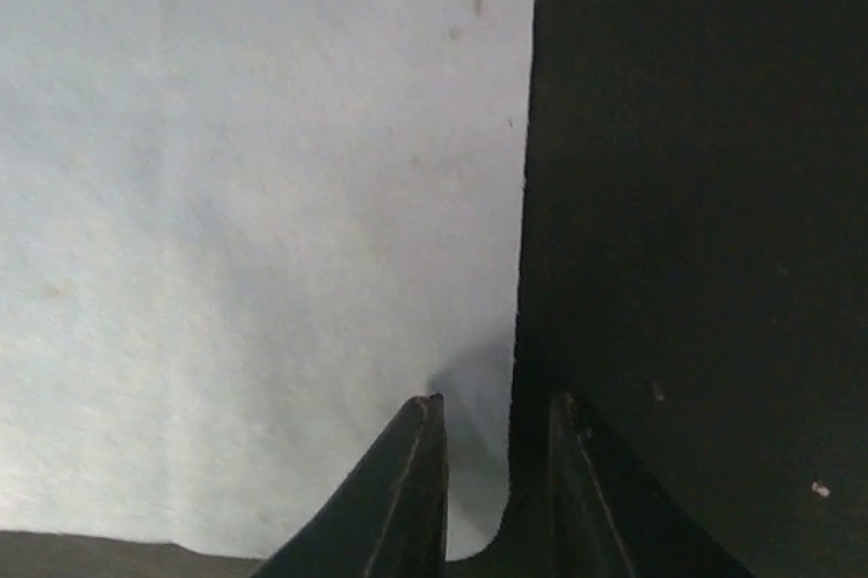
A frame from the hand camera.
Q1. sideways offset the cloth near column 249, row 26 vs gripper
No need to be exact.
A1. 4 centimetres to the left

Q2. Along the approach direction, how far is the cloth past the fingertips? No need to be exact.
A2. 2 centimetres

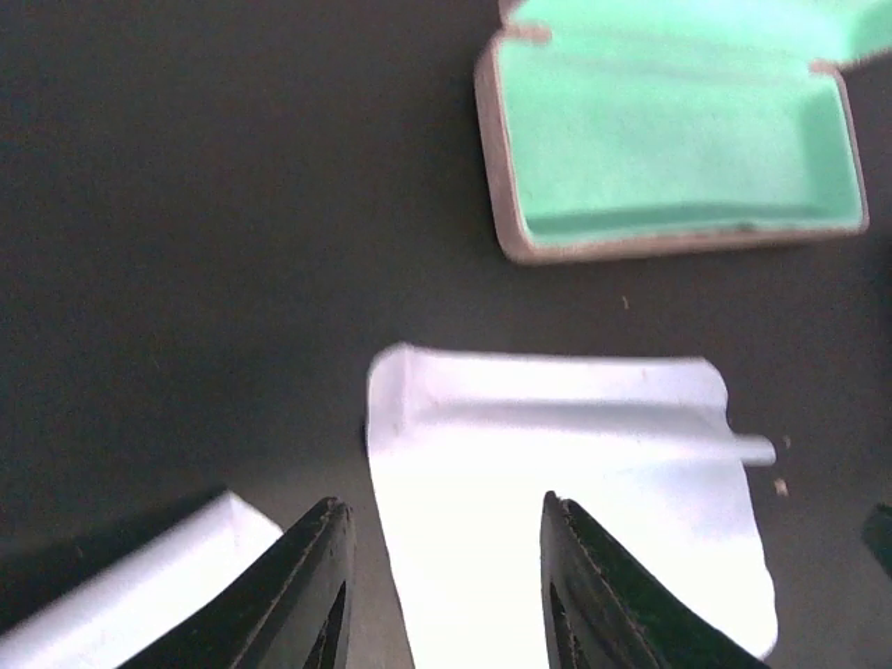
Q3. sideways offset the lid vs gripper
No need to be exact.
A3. 14 centimetres to the right

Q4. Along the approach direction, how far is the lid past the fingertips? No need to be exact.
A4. 16 centimetres

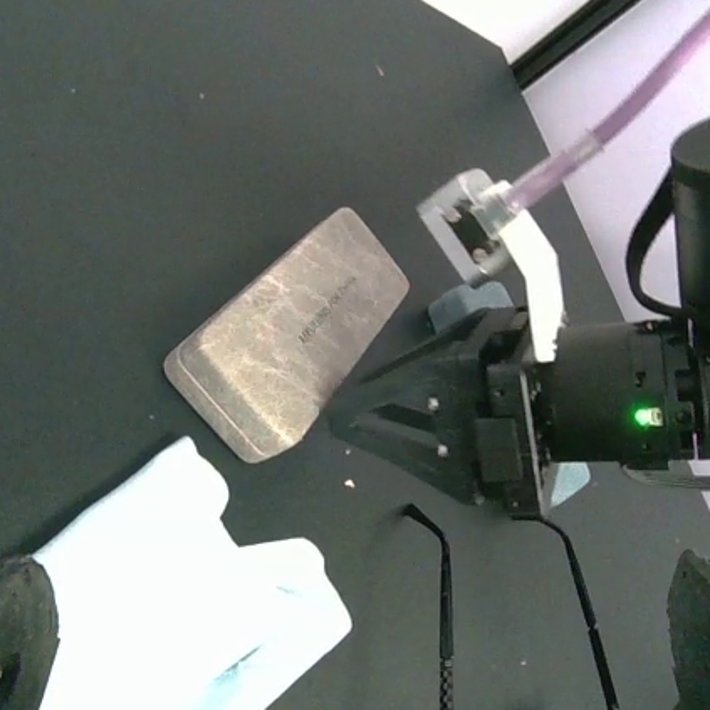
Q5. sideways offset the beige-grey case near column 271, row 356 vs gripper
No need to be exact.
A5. 4 centimetres to the left

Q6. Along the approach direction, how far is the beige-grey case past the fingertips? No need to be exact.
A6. 20 centimetres

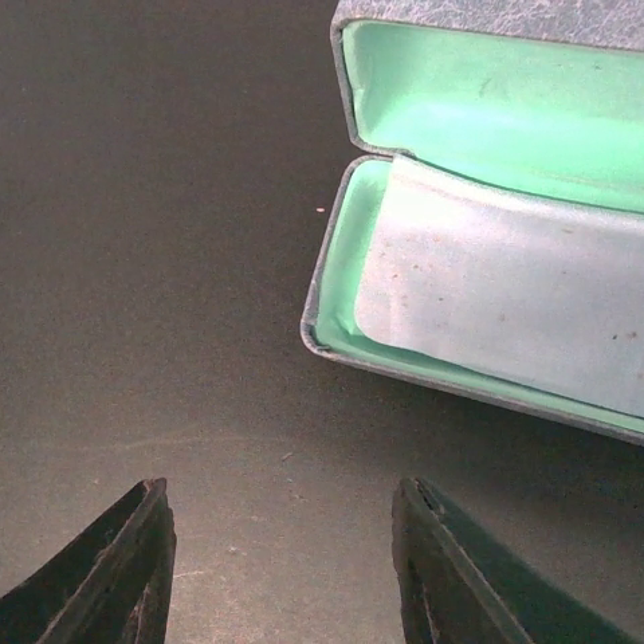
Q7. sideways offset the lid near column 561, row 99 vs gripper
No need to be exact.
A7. 6 centimetres to the right

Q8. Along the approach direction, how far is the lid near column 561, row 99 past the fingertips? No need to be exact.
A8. 6 centimetres

